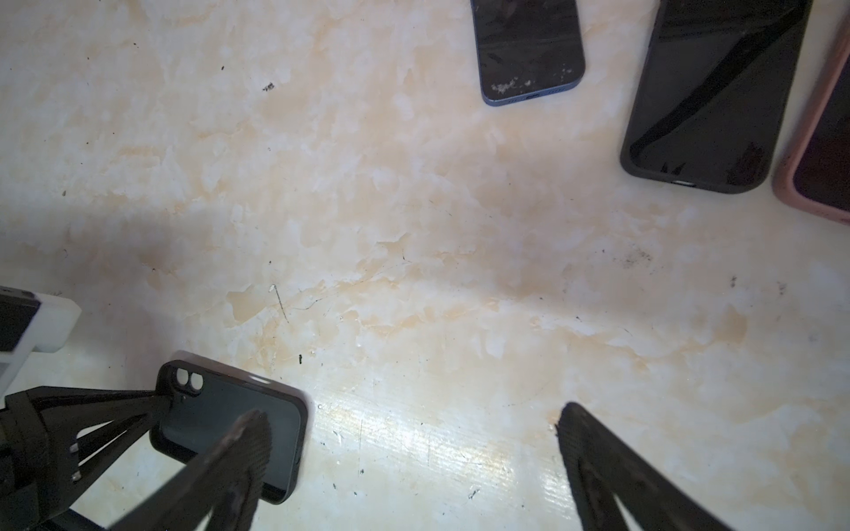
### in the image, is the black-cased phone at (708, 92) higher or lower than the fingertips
The black-cased phone at (708, 92) is higher in the image.

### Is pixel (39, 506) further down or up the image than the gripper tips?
In the image, pixel (39, 506) appears further down.

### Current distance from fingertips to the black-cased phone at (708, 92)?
It measures 24.8 centimetres.

